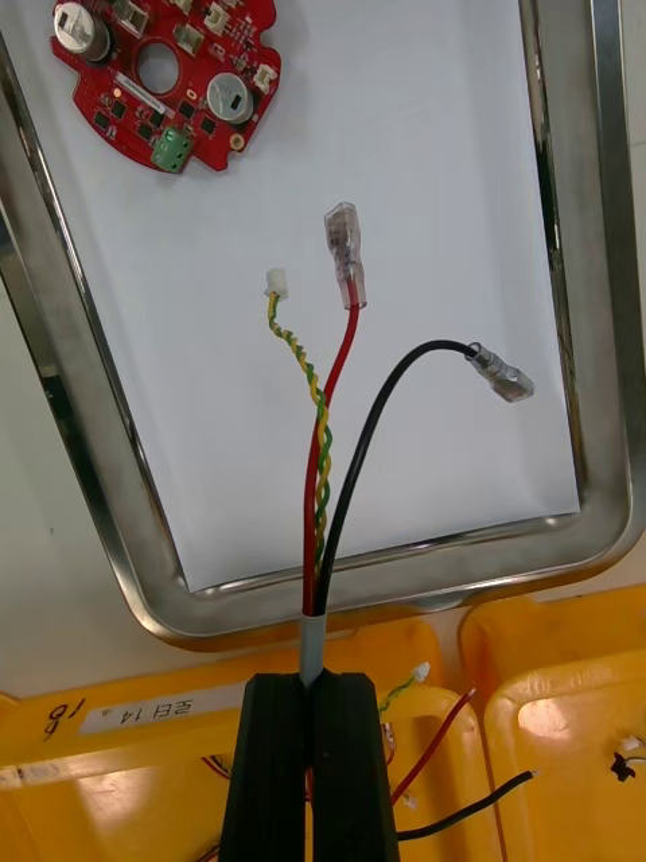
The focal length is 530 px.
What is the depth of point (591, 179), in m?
0.21
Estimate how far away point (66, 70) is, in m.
0.22
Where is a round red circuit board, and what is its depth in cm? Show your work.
Location: (115, 100)
Opposite edges: (77, 86), (276, 86)
Span in pixels = 276 - 77 = 199 px
Physical span: about 8.5 cm
Depth = focal length * physical span / span in pixels = 530 * 8.5 / 199 = 22.6 cm
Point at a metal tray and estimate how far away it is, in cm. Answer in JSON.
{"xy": [575, 68], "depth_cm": 20.2}
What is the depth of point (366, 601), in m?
0.26
